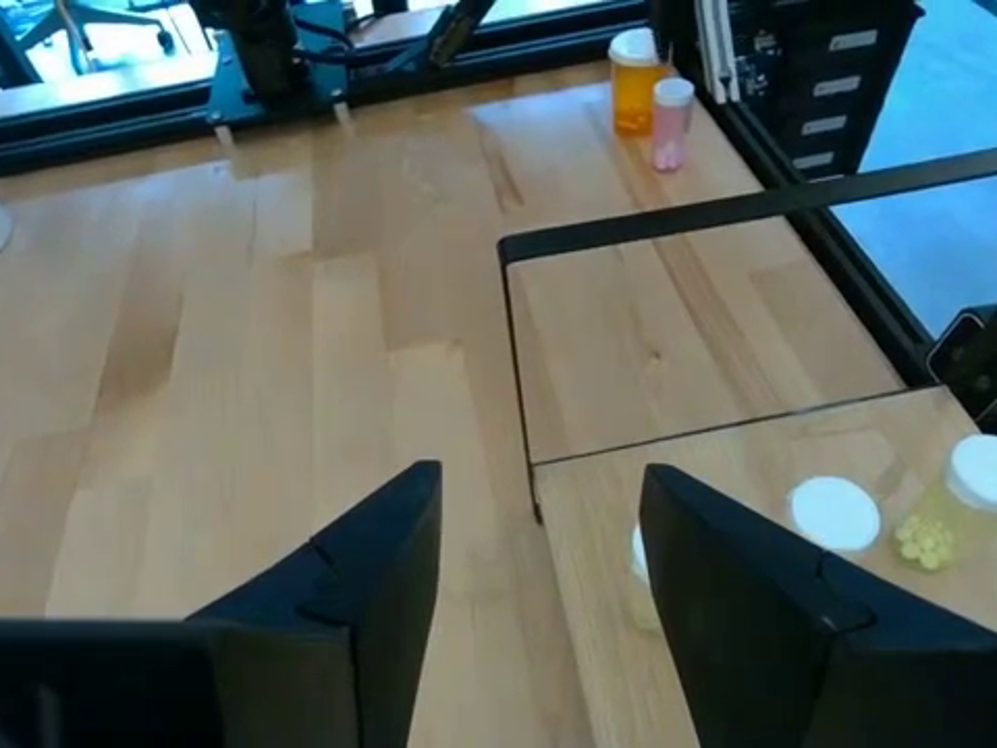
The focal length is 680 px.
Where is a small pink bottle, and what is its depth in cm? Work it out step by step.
Position in the image: (674, 92)
Edges: (669, 172), (675, 78)
Size in pixels = √((675 - 669)² + (172 - 78)²) = 94 px
Actual size ≈ 6.8 cm
Distance from the camera = focal length · actual size / size in pixels = 680 · 6.8 / 94 = 49.2 cm
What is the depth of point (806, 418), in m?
0.310
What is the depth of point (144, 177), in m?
0.585
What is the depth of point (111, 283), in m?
0.500
